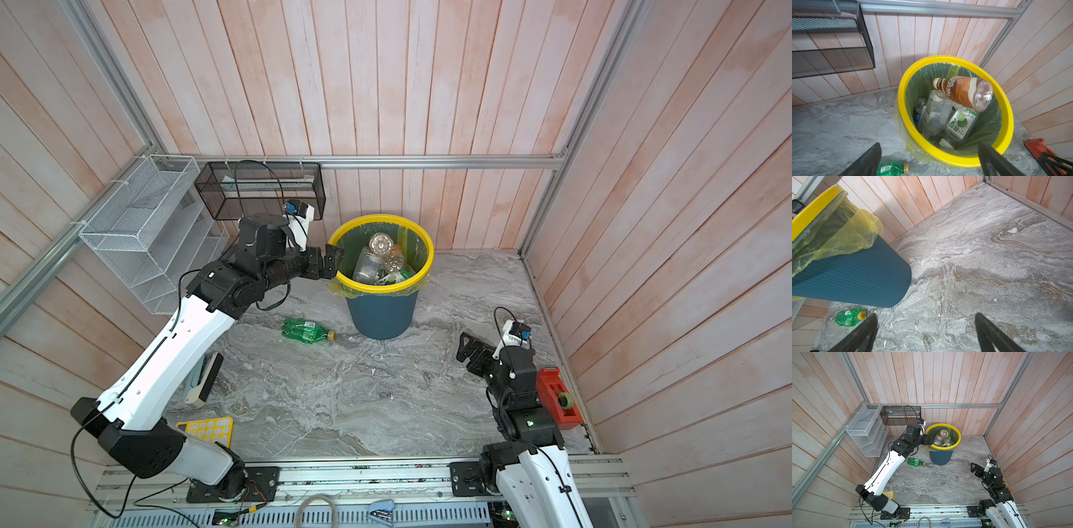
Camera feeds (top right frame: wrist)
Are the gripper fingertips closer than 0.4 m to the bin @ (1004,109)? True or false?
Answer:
True.
